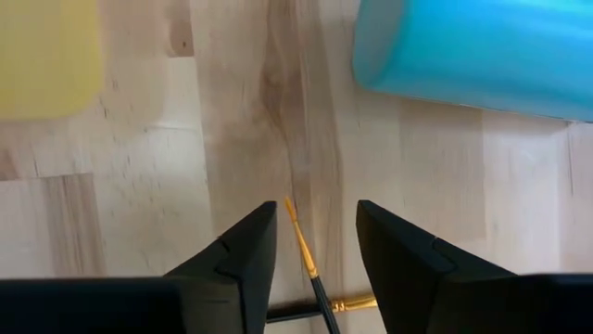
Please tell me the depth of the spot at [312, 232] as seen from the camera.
I'd say 5.3 inches.

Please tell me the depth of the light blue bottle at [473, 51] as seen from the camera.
I'd say 3.7 inches.

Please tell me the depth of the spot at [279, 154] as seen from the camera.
I'd say 5.1 inches.

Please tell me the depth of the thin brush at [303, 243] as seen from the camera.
I'd say 5.3 inches.

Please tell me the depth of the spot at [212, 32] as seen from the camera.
I'd say 4.9 inches.

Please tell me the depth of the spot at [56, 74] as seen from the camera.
I'd say 4.5 inches.

